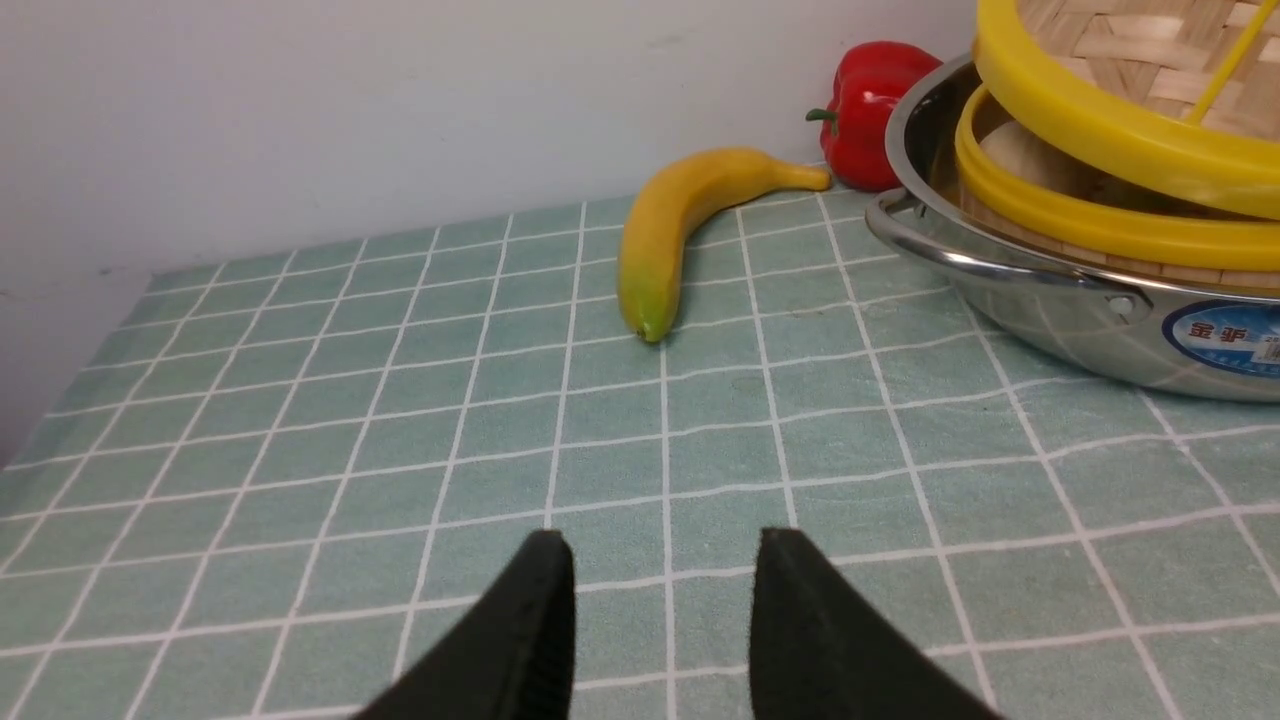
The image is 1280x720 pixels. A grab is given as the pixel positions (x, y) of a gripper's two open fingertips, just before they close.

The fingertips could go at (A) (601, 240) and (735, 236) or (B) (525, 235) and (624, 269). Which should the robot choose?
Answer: A

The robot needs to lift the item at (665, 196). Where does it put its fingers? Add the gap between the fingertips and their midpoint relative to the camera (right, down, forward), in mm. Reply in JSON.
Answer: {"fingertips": [[615, 224], [731, 252]], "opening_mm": 78, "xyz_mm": [14, -72, 487]}

